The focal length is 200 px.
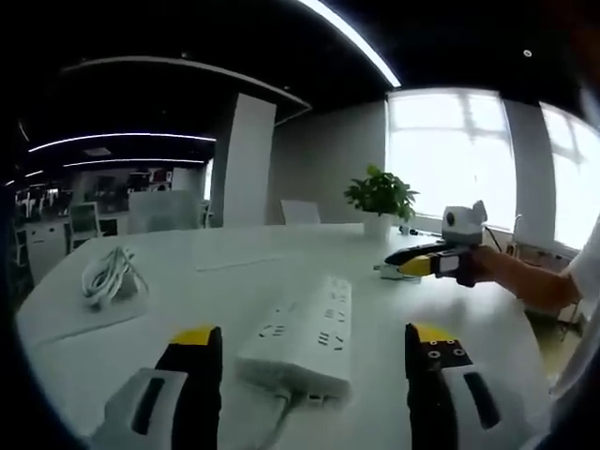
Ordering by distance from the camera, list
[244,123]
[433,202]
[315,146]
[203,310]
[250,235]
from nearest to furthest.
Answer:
1. [203,310]
2. [250,235]
3. [433,202]
4. [244,123]
5. [315,146]

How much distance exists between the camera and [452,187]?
1.795 metres

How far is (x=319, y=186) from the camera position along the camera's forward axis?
2938 mm

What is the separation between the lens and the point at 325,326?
6.77 inches

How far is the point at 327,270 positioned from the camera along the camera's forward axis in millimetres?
419

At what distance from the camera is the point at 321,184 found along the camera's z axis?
2905 millimetres

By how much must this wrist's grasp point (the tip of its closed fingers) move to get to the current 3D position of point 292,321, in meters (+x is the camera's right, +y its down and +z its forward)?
(-0.013, 0.029, 0.049)

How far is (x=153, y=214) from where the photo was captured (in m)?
0.903

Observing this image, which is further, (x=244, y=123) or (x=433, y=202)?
(x=244, y=123)

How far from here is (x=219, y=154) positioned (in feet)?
8.866

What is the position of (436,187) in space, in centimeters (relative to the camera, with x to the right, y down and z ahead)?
(149.7, -55.8, 193.6)

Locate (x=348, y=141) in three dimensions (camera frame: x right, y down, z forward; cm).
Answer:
(55.6, -132.4, 253.0)

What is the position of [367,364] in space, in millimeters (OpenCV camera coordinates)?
(54, 120, 151)

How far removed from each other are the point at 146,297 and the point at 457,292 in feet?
1.777

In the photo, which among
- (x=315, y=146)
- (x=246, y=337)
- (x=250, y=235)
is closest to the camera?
(x=246, y=337)

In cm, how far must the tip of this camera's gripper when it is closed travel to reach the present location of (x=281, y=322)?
6.0

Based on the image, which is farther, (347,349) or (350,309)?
(350,309)

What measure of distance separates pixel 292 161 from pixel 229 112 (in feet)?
4.522

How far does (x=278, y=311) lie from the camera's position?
194 millimetres

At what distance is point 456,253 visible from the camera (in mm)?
239

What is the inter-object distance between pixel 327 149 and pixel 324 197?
73.2 centimetres

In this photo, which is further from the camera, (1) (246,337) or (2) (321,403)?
(1) (246,337)

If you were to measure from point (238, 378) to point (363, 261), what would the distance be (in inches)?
16.90

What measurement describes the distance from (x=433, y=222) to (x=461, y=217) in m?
2.090

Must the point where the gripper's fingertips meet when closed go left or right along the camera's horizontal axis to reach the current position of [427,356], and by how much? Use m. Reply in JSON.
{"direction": "right", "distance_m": 0.053}

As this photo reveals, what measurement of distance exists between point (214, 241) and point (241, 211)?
7.929 feet

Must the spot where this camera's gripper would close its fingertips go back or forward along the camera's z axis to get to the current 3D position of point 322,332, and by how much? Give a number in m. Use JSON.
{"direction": "forward", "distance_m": 0.038}
